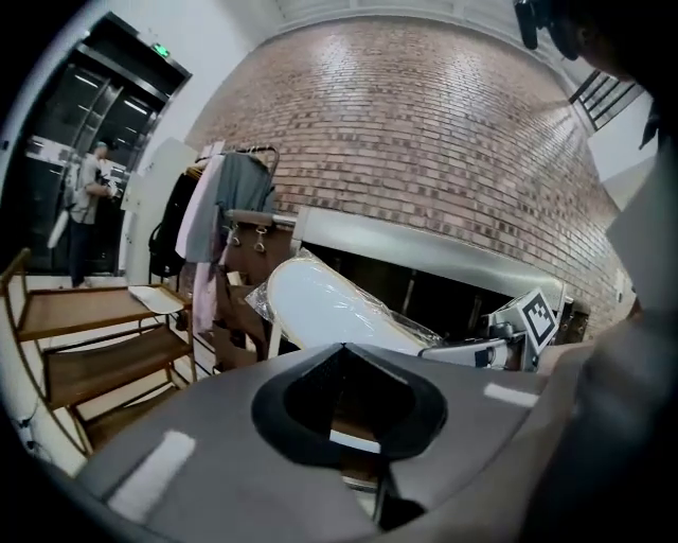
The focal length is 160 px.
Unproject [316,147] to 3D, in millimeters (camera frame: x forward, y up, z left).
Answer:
(923, 813, 157)

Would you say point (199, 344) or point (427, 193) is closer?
point (427, 193)

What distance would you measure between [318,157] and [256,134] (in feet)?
2.480

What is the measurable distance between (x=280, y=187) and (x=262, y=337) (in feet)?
3.160

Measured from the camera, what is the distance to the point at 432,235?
11.75 inches

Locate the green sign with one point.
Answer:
(159, 51)

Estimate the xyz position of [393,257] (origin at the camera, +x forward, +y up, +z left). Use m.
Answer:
(0.317, 0.023, -0.111)

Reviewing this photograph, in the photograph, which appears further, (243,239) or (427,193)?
(427,193)

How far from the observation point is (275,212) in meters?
0.982

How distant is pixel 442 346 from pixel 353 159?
3.396ft

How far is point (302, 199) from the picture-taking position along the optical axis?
36.86 inches

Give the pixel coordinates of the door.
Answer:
[73,127]

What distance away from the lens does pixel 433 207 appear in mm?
758

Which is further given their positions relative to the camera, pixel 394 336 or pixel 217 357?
pixel 217 357

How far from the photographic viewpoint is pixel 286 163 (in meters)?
0.973

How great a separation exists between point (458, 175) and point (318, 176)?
2.753 feet

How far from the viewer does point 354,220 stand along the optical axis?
33.4 centimetres

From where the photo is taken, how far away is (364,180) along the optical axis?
847 mm

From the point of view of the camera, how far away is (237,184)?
0.641m
